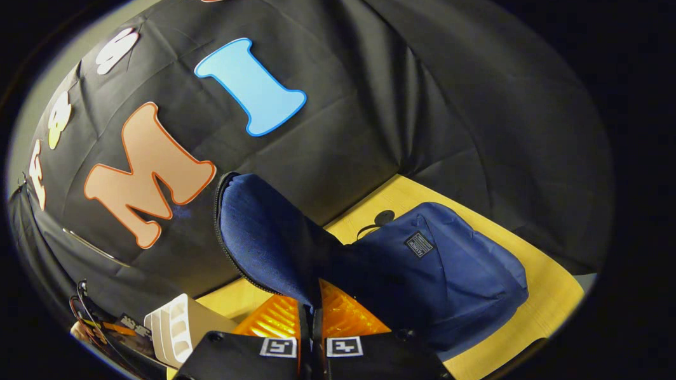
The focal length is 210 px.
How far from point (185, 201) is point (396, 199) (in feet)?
2.022

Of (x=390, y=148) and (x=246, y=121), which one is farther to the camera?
(x=390, y=148)

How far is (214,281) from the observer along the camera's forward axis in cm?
55.9

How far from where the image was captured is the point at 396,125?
59.2cm

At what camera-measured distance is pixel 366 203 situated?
2.184ft

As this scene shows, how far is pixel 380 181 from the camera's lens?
673mm

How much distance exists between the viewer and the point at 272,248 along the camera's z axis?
0.105m

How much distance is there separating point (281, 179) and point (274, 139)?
11.7 cm

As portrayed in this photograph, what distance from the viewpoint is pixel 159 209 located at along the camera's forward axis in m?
0.380

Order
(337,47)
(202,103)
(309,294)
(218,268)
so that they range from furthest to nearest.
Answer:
1. (218,268)
2. (337,47)
3. (202,103)
4. (309,294)

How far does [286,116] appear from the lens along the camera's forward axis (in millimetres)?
462

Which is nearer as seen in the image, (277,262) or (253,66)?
(277,262)

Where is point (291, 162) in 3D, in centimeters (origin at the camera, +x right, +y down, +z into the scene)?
(-11.7, -8.0, 50.3)

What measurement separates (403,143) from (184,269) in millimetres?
885

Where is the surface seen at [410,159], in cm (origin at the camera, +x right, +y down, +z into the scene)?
(25.5, -12.0, 66.7)

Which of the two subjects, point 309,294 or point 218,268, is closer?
point 309,294

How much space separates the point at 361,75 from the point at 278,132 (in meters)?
0.317

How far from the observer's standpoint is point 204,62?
33.8 cm

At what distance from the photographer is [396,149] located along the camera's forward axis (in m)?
0.632

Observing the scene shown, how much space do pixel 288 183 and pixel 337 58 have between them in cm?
43.8

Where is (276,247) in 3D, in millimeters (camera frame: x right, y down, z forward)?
(-35, 37, 106)

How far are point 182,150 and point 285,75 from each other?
13.47 inches

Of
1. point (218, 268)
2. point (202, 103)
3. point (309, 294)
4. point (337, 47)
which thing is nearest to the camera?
point (309, 294)
